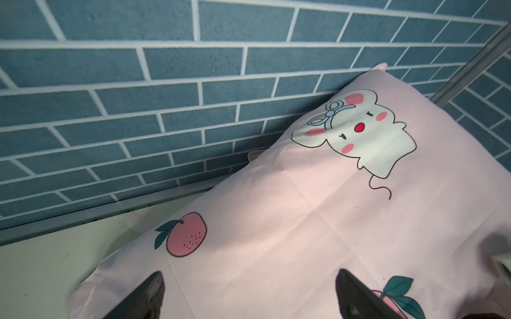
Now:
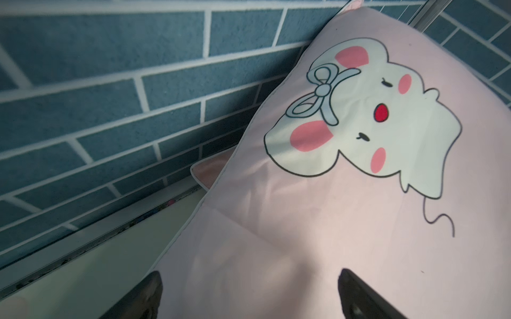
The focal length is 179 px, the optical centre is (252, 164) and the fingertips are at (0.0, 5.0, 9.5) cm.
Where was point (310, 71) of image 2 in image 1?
[328, 104]
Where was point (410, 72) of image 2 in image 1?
[387, 111]
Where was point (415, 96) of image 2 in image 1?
[387, 123]
